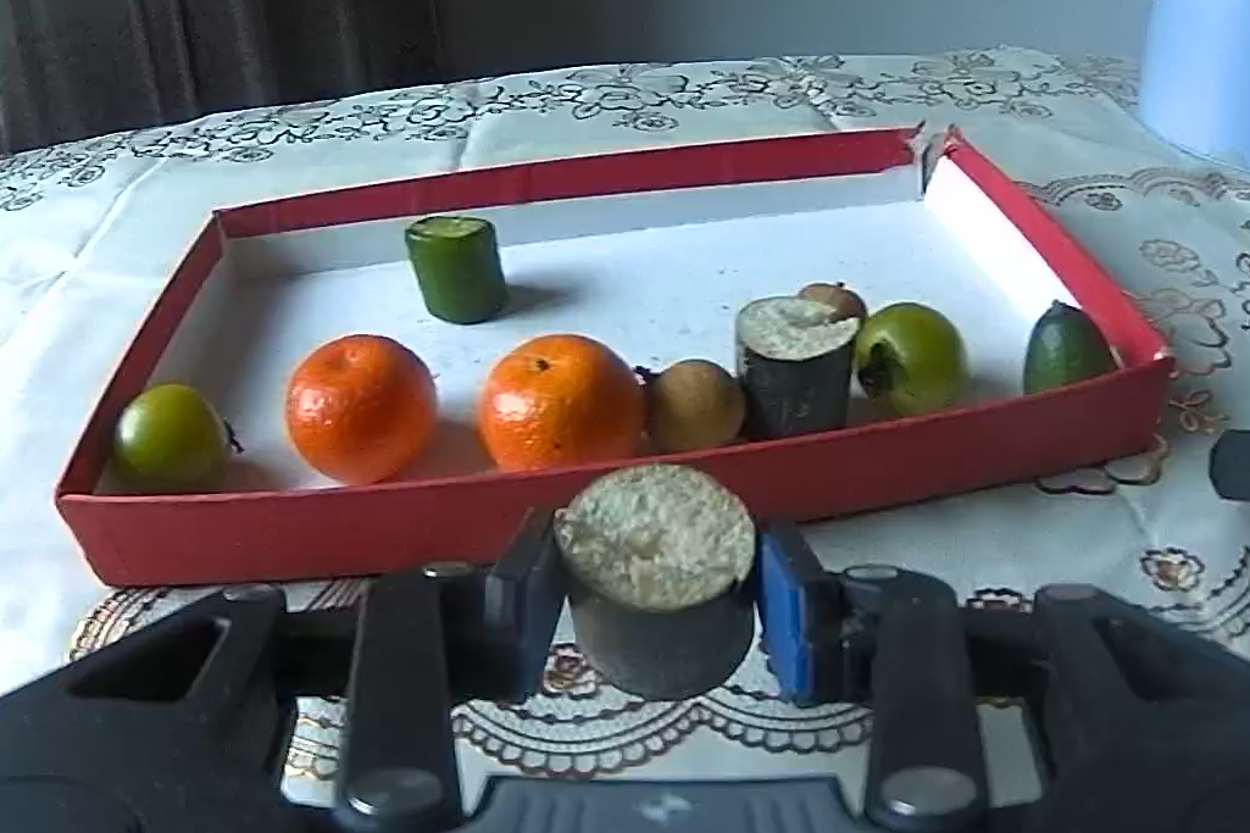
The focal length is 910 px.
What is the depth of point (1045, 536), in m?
0.225
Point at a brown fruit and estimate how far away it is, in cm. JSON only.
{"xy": [693, 405], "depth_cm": 24.4}
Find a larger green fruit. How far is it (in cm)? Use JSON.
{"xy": [910, 361], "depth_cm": 25.6}
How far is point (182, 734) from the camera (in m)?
0.062
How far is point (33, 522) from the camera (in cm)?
23.1
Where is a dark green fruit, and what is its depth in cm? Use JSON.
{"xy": [1066, 345], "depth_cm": 24.2}
